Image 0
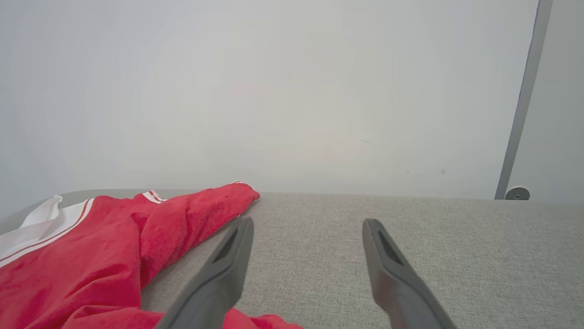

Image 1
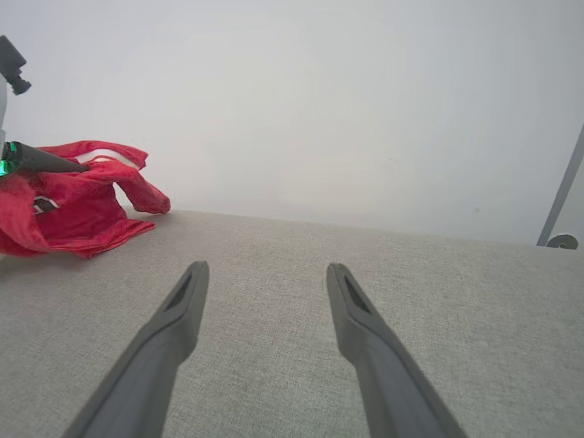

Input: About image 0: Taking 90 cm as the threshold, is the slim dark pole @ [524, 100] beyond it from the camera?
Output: No.
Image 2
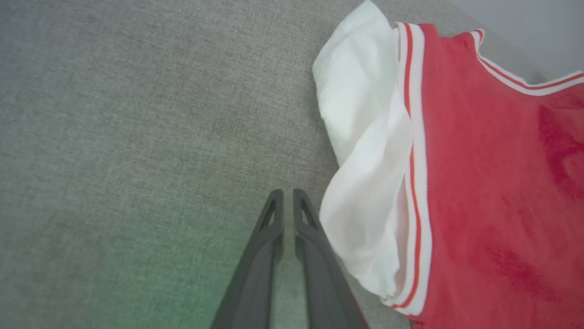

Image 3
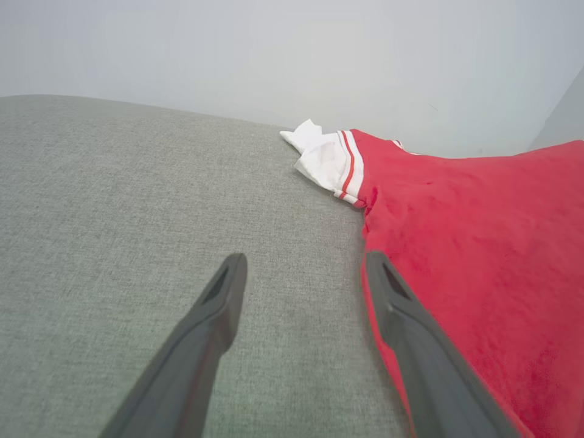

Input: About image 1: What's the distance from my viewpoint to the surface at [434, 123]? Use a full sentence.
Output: The estimated depth of the surface at [434, 123] from the camera is 46 cm.
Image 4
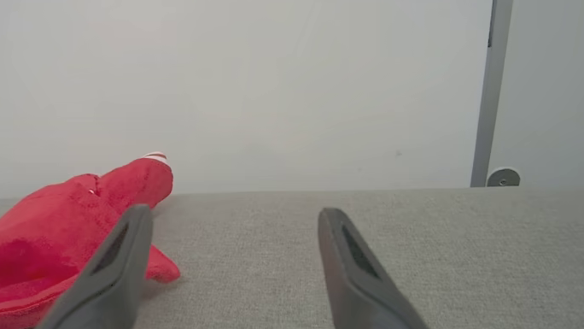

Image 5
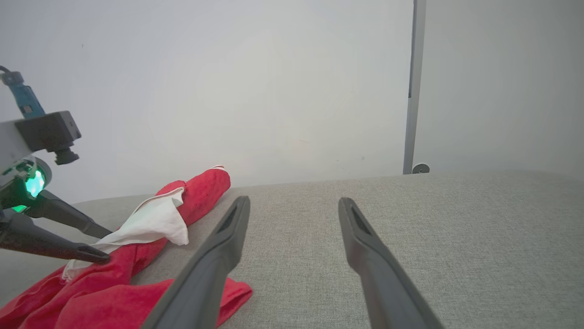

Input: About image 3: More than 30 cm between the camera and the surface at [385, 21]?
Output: Yes.
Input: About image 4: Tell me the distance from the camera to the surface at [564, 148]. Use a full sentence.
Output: Looking through the camera, the surface at [564, 148] is about 63 cm away.
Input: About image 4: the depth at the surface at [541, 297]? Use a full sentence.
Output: The z-distance from the camera to the surface at [541, 297] is 28 cm.
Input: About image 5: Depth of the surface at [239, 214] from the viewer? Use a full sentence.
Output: The estimated depth of the surface at [239, 214] from the camera is 10 cm.
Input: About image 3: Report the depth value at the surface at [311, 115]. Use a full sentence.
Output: From the lens, the surface at [311, 115] is about 56 cm away.
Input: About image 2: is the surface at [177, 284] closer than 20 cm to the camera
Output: Yes.
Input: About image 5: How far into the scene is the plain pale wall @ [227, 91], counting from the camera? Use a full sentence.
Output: The plain pale wall @ [227, 91] sits 53 cm from the camera.
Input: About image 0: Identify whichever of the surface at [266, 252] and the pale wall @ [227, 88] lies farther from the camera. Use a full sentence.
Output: Of the surface at [266, 252] and the pale wall @ [227, 88], the one sitting further away is the pale wall @ [227, 88].
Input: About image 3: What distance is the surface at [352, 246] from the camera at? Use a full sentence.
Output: The estimated depth of the surface at [352, 246] from the camera is 22 cm.
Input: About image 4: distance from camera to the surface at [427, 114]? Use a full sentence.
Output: From the lens, the surface at [427, 114] is about 58 cm away.
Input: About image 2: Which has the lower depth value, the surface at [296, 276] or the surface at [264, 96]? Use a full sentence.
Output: In the comparison between the surface at [296, 276] and the surface at [264, 96], the closer to the camera is the surface at [296, 276].
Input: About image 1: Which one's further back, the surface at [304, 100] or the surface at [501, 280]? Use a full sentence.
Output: Between the surface at [501, 280] and the surface at [304, 100], the one that lies farther from the camera is the surface at [304, 100].
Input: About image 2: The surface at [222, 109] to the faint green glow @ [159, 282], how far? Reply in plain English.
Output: Straight-line distance, the surface at [222, 109] to the faint green glow @ [159, 282]: 11 cm.
